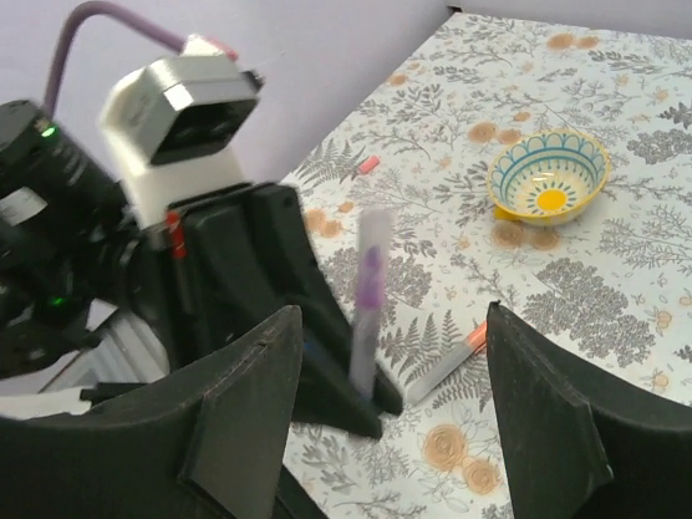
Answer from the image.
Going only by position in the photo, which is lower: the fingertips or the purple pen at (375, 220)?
the fingertips
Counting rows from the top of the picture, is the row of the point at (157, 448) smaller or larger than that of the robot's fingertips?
larger
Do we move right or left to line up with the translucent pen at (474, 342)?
right
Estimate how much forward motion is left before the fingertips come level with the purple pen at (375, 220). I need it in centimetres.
approx. 5.0 centimetres
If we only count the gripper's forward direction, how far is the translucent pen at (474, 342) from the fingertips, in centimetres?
approx. 15.3 centimetres
